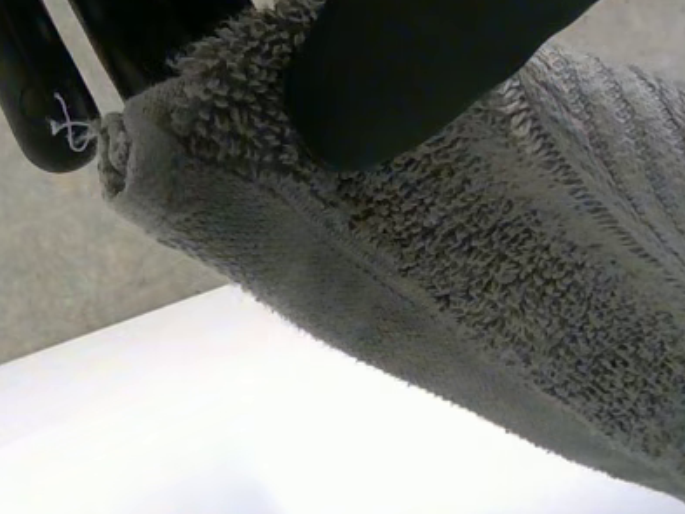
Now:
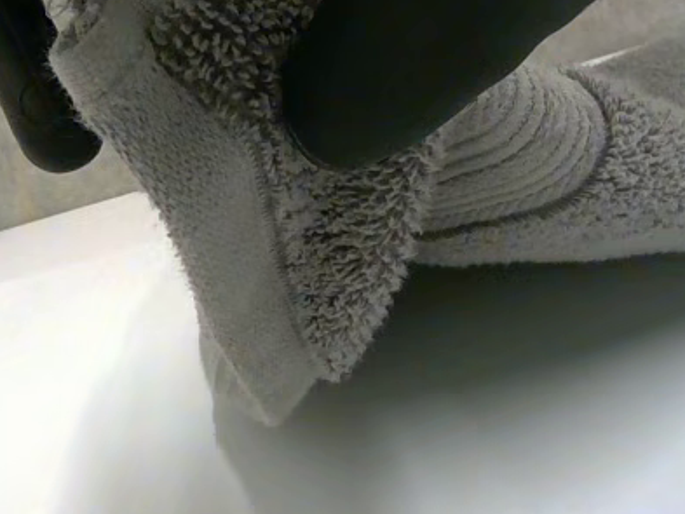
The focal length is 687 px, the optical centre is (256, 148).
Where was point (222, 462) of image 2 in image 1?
out of view
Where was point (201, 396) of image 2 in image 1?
out of view
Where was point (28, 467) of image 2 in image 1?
out of view
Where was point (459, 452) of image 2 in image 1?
out of view
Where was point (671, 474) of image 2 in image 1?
out of view
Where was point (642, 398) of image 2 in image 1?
out of view
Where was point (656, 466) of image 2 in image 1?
out of view
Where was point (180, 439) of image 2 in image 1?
out of view
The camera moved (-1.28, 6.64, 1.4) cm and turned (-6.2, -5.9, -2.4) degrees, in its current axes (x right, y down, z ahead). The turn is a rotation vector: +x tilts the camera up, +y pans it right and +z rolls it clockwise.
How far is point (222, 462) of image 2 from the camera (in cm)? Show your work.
In image 1: out of view, so can't triangulate
Depth ≈ 24.3 cm
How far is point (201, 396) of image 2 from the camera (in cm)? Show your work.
In image 1: out of view, so can't triangulate
Depth ≈ 28.6 cm
